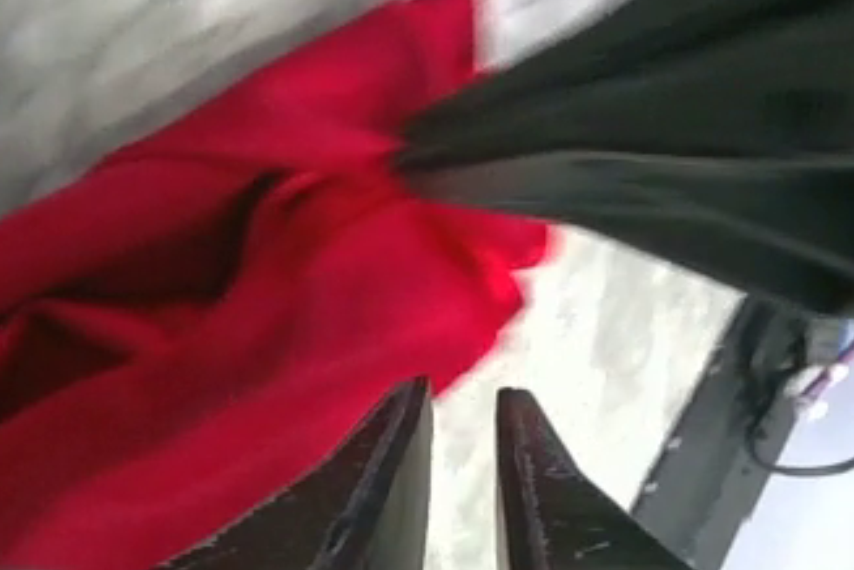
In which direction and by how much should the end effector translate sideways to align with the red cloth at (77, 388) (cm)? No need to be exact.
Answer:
left by 5
